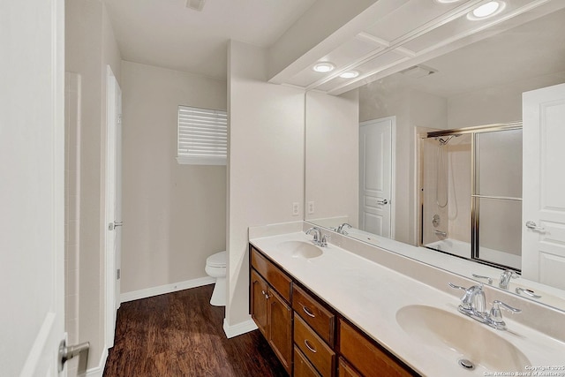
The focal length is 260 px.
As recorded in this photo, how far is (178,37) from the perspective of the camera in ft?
7.07

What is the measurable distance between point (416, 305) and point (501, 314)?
1.02 ft

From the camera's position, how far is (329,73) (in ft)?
6.65

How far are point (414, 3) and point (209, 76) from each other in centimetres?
239

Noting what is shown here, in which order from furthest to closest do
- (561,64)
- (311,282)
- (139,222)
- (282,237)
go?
(139,222)
(282,237)
(311,282)
(561,64)

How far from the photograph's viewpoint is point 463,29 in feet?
4.08

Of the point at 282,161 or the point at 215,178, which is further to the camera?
the point at 215,178

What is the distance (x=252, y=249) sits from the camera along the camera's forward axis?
7.13ft

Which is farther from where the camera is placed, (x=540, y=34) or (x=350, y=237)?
(x=350, y=237)

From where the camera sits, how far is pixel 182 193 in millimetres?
2959

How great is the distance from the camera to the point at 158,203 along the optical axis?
2.84m

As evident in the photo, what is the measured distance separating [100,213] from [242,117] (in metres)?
1.25

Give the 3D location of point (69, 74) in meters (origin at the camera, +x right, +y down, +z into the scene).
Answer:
(-1.34, -0.71, 1.61)

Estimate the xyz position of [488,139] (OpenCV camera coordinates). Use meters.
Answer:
(0.91, -0.21, 1.13)

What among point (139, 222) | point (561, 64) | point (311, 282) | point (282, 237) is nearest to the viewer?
point (561, 64)

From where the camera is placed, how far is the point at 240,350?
2.00 meters

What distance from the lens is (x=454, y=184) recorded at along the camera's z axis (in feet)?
4.09

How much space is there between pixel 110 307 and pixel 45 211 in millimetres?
1873

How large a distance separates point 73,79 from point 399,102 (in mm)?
2049

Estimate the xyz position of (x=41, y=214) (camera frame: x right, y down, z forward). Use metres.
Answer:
(-0.49, 0.05, 0.52)

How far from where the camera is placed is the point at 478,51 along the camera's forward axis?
1206 mm

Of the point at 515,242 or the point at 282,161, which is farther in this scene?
the point at 282,161

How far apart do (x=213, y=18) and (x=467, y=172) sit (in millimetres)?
1917
